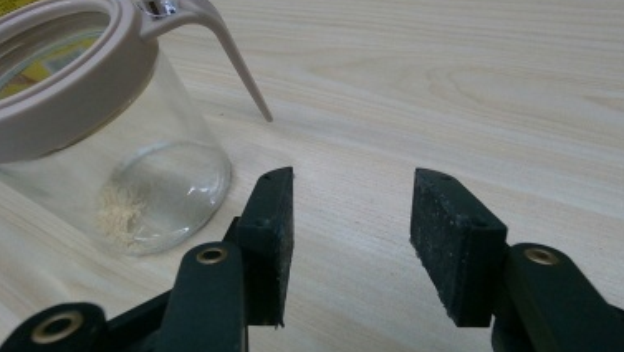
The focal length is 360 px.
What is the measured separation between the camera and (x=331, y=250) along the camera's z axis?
161mm

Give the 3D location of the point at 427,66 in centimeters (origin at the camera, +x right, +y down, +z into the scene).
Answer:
(7.2, -6.8, 22.0)

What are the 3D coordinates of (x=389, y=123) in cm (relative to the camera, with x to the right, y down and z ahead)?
(4.3, -2.9, 19.9)

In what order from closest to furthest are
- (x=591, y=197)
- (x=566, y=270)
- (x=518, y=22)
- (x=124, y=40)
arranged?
(x=566, y=270) < (x=124, y=40) < (x=591, y=197) < (x=518, y=22)

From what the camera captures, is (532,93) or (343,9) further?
(343,9)

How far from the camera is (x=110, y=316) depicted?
16.4cm

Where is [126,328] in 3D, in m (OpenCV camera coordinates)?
(-0.033, 0.027, 0.065)

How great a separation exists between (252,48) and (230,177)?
0.394ft

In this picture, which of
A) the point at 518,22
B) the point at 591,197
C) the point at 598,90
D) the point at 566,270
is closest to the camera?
the point at 566,270

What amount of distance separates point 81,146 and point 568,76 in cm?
23.5

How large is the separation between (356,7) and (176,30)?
0.507 ft

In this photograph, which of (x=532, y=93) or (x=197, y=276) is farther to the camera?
(x=532, y=93)

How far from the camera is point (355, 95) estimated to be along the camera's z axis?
217mm

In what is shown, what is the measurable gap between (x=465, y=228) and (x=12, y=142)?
0.129m

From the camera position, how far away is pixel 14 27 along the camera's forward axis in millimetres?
147

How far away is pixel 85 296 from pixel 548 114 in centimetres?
24.7

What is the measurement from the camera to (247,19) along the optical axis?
11.67 inches

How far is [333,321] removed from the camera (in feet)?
0.469

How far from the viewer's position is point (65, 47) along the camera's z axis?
15.6cm

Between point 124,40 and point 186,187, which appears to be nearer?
point 124,40

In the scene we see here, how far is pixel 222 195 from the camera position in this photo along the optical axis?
0.615 feet

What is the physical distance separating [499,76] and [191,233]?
0.189m

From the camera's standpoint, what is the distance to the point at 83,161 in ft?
0.416
